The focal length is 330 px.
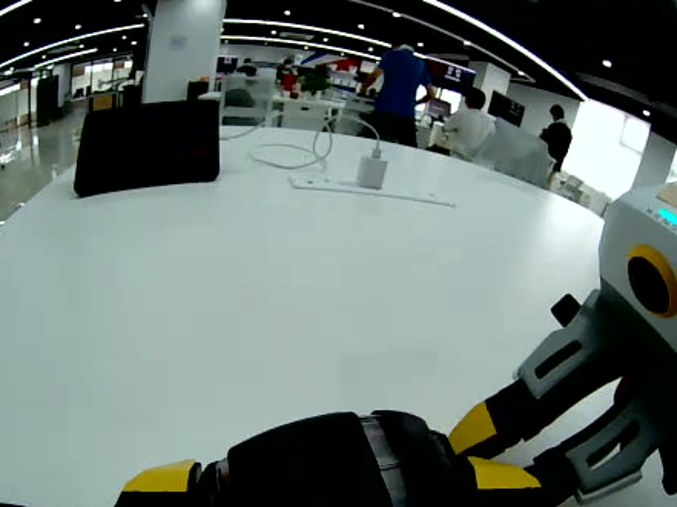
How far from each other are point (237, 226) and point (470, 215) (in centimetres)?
40.1

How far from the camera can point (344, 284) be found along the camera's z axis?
279mm

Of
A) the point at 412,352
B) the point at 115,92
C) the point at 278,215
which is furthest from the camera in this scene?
the point at 115,92

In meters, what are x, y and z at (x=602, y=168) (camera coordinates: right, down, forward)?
(4.420, -1.680, 4.101)

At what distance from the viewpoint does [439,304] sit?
0.921 feet

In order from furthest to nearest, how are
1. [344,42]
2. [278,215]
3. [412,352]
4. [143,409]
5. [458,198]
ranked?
[344,42] → [458,198] → [278,215] → [412,352] → [143,409]

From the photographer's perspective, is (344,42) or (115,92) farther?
(344,42)

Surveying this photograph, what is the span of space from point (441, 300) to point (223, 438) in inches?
8.64

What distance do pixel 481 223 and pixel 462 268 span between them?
0.677 feet

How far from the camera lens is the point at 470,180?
859mm

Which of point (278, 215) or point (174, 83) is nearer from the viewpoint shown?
point (278, 215)

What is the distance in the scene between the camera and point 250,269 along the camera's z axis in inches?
10.82

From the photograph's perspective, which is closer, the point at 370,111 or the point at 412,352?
the point at 412,352

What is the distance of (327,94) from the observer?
11.626ft

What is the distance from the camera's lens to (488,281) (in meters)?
0.342

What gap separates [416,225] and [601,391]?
0.311 m

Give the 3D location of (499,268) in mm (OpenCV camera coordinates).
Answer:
(205, 13, 382)

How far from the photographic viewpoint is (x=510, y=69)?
5.049 metres

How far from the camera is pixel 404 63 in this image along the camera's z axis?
8.780 ft

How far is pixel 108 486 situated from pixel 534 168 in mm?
1957

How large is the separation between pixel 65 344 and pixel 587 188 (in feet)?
20.433

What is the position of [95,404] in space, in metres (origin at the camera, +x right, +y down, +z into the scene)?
(-0.139, 0.078, 0.133)

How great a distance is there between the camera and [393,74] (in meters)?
2.741
